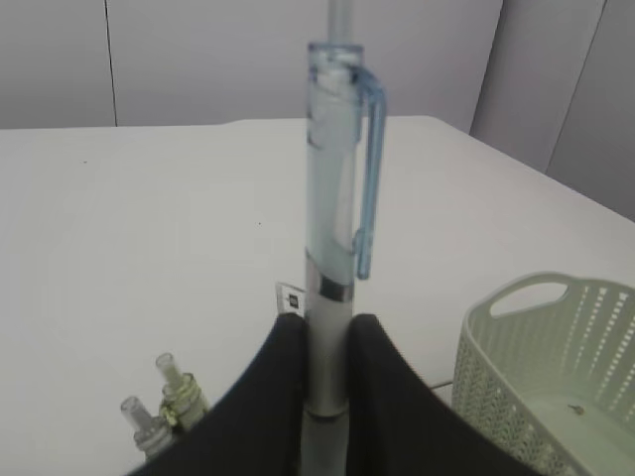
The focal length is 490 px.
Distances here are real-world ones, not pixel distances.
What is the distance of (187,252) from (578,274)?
392mm

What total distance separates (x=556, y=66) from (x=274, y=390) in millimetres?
1101

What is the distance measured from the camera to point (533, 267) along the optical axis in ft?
1.66

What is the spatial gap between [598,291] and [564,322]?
3.1cm

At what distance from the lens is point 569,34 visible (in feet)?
3.18

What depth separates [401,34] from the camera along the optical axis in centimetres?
96.4

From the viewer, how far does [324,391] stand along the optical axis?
114 mm

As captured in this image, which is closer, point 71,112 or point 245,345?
point 245,345

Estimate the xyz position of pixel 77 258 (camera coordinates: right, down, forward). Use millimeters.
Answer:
(-208, 31, 426)

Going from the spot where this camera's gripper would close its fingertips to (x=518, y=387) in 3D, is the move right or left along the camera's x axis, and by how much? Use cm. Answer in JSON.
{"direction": "right", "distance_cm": 13.7}

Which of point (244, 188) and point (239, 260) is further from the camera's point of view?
point (244, 188)

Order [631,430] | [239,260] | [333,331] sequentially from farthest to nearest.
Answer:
[239,260] → [631,430] → [333,331]

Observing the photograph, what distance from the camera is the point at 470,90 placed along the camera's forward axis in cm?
112.6

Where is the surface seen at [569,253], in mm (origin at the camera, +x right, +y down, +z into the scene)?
(275, 34, 540)

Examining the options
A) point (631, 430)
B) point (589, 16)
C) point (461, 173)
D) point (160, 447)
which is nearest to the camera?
point (160, 447)

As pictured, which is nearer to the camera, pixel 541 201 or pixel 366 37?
pixel 541 201

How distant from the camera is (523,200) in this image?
0.66 metres

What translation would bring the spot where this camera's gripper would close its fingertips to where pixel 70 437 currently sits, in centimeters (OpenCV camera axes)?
(-14.0, 8.8, 15.3)

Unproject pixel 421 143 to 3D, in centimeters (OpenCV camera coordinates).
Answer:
(17.4, -13.4, 82.6)

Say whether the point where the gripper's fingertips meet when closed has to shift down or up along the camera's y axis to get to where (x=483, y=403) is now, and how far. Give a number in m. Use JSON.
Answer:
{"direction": "down", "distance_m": 0.066}

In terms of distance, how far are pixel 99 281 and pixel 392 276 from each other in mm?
255

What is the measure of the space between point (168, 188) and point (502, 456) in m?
0.54

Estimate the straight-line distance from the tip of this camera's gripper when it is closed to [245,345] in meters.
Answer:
0.25

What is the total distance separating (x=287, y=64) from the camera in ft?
2.88

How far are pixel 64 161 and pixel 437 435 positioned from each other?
2.068 ft

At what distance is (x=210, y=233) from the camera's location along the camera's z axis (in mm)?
489

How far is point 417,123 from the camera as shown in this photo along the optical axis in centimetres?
93.4
